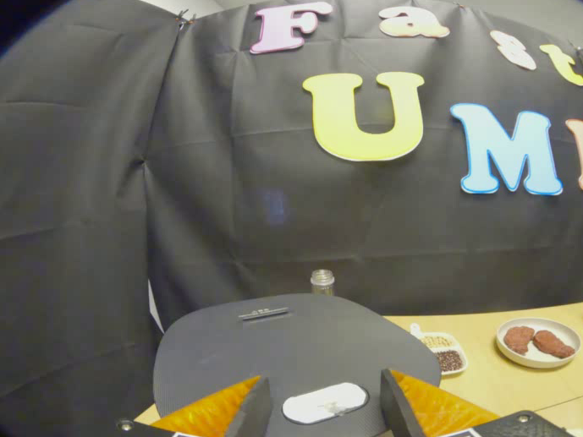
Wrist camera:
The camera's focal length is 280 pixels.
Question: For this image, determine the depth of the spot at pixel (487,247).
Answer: roughly 61.1 centimeters

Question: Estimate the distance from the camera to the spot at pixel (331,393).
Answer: roughly 14.3 centimeters

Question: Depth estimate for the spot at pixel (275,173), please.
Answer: roughly 73.1 centimeters

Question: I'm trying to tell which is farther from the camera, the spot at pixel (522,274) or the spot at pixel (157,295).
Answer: the spot at pixel (157,295)

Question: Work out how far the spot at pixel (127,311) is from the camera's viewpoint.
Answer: roughly 65.7 centimeters

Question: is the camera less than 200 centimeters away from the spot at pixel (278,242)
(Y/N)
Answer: Y

